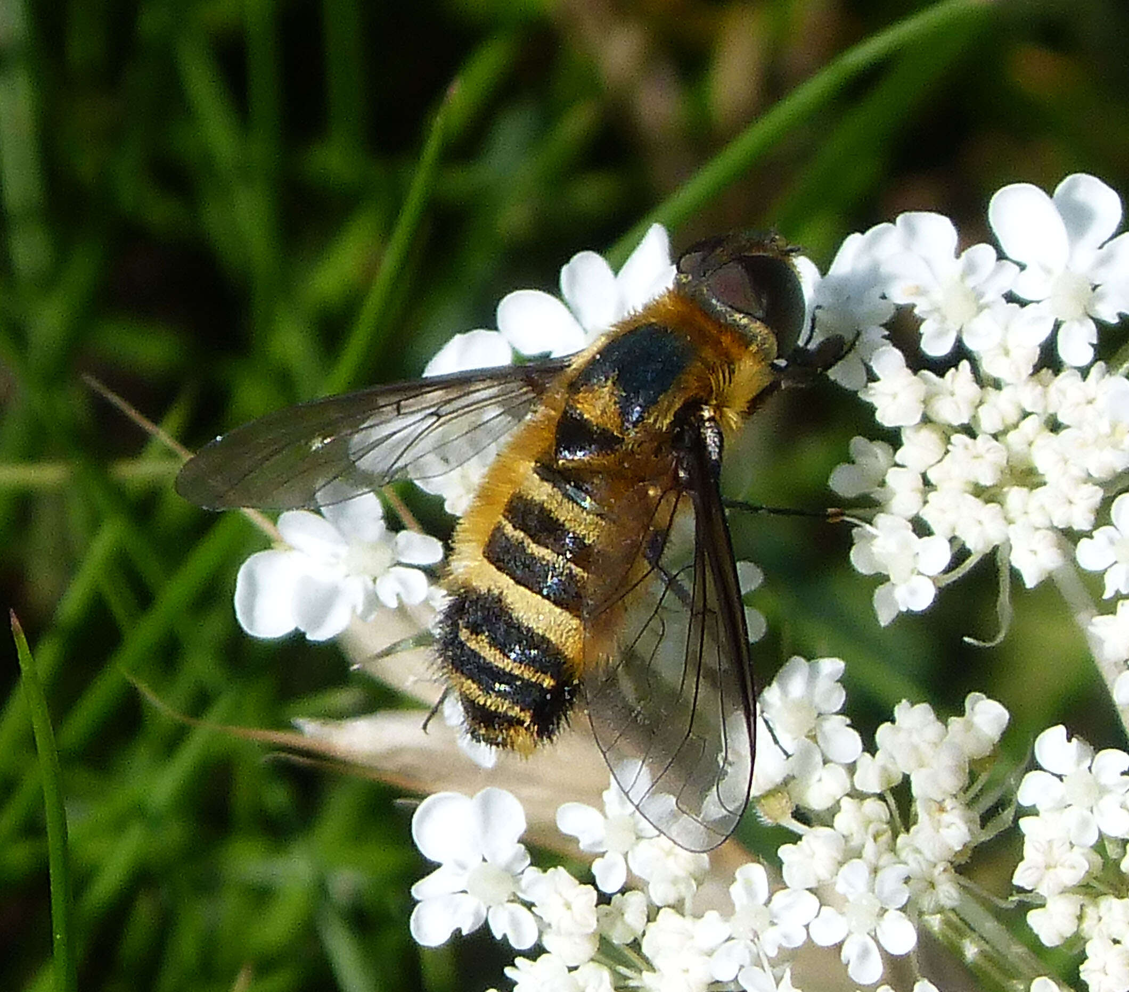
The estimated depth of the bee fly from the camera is 2 inches.
